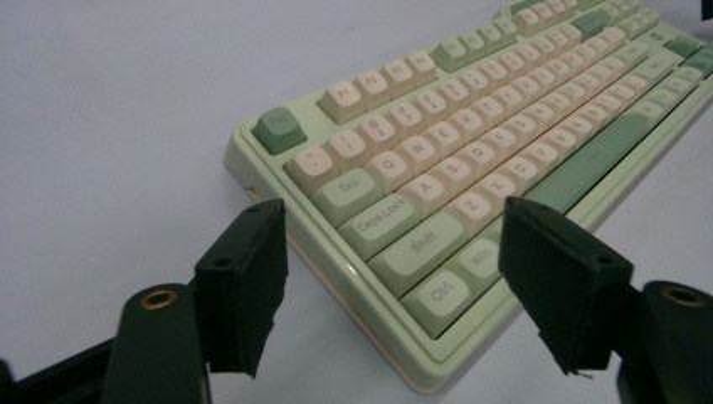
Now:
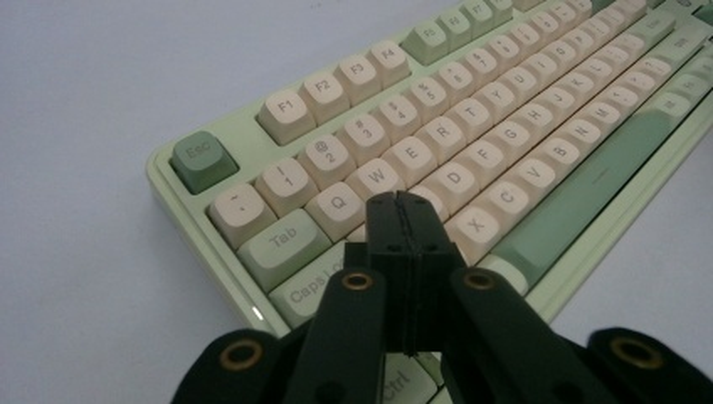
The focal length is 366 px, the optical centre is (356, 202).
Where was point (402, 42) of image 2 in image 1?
[431, 53]
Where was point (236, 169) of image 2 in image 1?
[304, 139]
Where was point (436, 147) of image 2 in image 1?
[462, 130]
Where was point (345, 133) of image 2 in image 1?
[391, 116]
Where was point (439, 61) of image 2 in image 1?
[460, 70]
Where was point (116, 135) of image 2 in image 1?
[190, 120]
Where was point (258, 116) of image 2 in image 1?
[319, 102]
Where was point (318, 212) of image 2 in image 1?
[374, 170]
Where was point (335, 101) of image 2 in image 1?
[381, 93]
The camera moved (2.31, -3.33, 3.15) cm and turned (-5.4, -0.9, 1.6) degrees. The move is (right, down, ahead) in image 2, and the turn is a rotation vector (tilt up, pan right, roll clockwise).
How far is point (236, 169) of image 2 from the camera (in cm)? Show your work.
Same point in image 1: (304, 139)
Lens distortion: small
Without the rotation = (304, 139) rotated by (5.4, 0.9, -1.6) degrees = (307, 104)
Shift in x = 307 - 236 = 71 px
Pixels from centre = 307 - 356 = -49 px
Depth = (focal length · move right - pixels from centre · move ahead) / shift = (366 · 2.31 - (-49) · 3.15) / 71 = (845.46 - (-154.35)) / 71 = 999.81 / 71 = 14.1 cm
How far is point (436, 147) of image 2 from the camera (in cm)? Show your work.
Same point in image 1: (462, 130)
Lens distortion: small
Without the rotation = (462, 130) rotated by (5.4, 0.9, -1.6) degrees = (468, 90)
Shift in y = 90 - 147 = -57 px
Pixels from centre = 90 - 202 = -112 px
Depth = (focal length · move down - pixels from centre · move ahead) / shift = (366 · (-3.33) - (-112) · 3.15) / (-57) = (-1218.78 - (-352.8)) / (-57) = -865.98 / (-57) = 15.2 cm
